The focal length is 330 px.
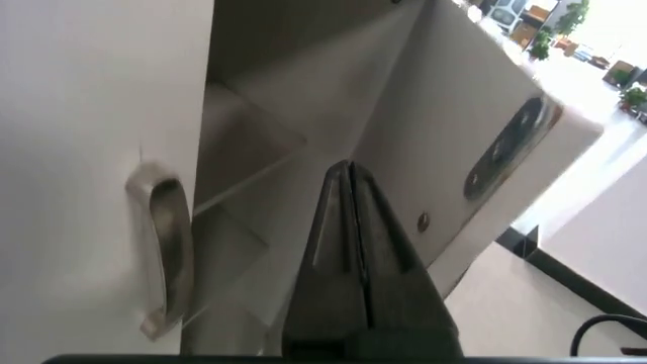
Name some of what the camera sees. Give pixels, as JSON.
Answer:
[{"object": "shelf", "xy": [253, 152]}]

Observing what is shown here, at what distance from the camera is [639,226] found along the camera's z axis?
42.20 inches

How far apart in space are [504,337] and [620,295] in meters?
0.480

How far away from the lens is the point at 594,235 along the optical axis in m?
1.166

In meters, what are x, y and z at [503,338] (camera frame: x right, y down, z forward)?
(0.586, 0.486, 1.053)

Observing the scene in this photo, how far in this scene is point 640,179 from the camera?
1.049 m

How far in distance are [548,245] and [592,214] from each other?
0.194 m

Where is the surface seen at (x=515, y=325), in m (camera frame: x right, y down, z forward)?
(0.653, 0.466, 1.105)

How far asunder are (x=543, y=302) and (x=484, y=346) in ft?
1.314

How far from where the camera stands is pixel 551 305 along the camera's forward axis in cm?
123.0

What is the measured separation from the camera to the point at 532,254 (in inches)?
53.13

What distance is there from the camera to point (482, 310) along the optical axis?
3.640 ft

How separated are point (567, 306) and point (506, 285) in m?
0.263

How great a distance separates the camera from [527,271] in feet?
4.344

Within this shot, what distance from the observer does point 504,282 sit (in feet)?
4.080
